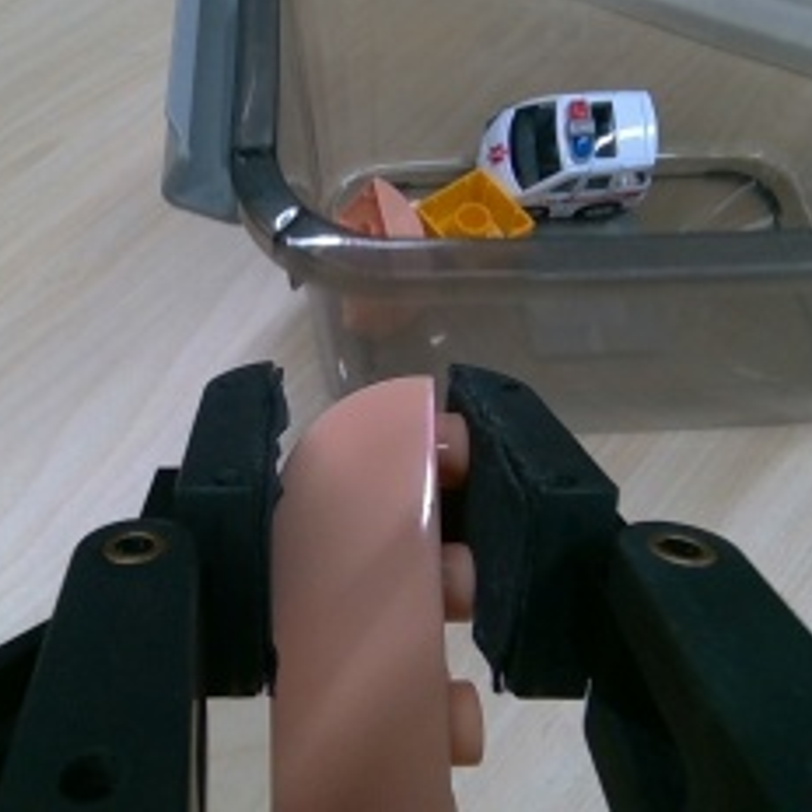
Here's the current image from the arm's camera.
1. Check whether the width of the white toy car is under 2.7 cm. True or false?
False.
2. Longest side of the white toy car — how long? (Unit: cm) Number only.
6
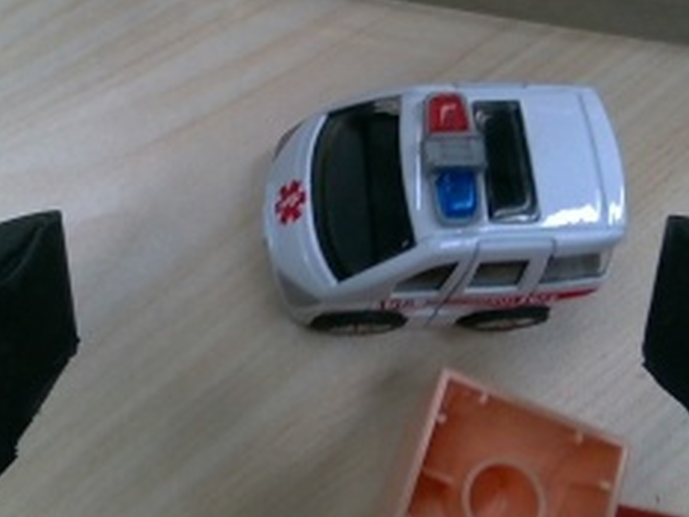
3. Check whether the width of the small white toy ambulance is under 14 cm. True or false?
True.
